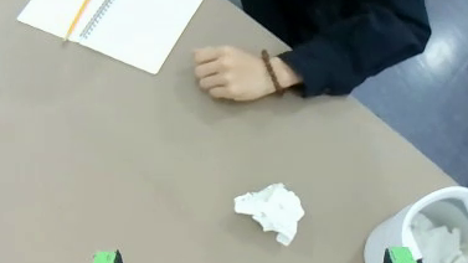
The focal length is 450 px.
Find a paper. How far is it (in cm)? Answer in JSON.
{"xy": [274, 207], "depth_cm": 57.2}
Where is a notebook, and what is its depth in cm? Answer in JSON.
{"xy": [145, 0], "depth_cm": 68.2}
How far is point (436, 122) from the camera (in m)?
1.762
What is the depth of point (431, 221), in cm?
57.6
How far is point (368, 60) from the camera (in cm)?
65.1
